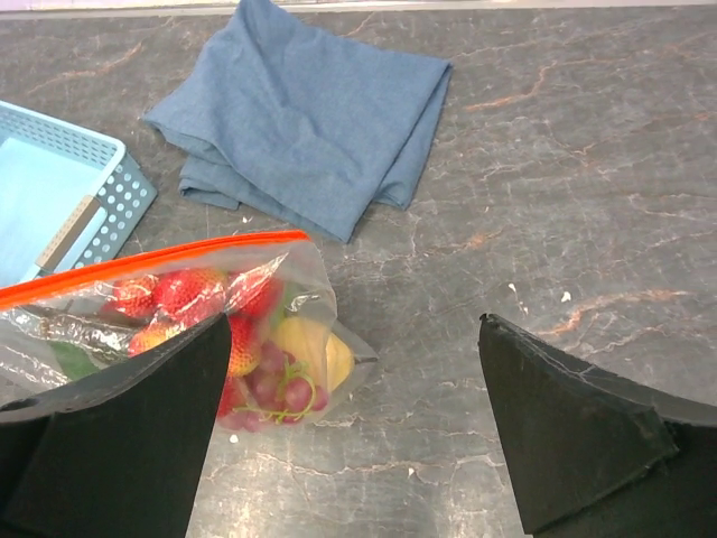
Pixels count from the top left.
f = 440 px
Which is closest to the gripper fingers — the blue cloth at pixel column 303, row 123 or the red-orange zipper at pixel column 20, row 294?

The red-orange zipper is nearest.

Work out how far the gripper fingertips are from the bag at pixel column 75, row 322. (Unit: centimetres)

19.1 centimeters, roughly.

